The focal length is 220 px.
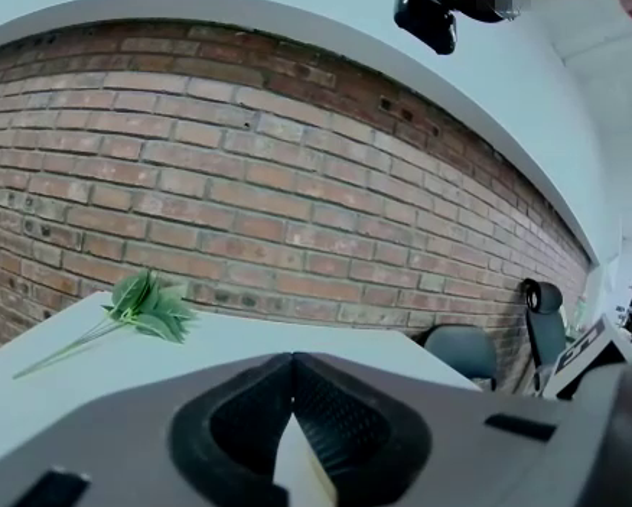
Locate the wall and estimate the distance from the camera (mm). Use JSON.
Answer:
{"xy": [186, 171], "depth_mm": 402}

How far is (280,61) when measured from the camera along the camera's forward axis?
423 mm

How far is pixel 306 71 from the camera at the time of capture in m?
0.446

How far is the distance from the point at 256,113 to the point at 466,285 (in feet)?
2.731

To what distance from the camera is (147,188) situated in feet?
1.242

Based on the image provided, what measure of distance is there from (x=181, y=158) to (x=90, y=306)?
35.2cm

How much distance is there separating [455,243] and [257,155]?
2.097 ft

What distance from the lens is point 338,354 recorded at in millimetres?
417

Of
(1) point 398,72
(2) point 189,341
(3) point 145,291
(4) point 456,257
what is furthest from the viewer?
(4) point 456,257

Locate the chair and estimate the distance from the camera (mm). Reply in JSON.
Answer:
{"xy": [462, 344], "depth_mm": 628}

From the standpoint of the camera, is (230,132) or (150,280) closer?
(150,280)

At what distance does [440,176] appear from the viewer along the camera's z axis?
1.980 feet

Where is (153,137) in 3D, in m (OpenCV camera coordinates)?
(-0.350, -0.257, 0.366)

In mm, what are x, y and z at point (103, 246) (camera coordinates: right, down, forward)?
(-477, -14, 359)

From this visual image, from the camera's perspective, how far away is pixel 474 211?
667mm

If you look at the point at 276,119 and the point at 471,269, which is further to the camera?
the point at 471,269

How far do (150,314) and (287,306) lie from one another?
30.0cm

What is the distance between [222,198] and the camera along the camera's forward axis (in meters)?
0.433

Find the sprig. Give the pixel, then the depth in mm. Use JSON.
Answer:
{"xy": [153, 302], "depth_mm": 287}

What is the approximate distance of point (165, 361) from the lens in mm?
247
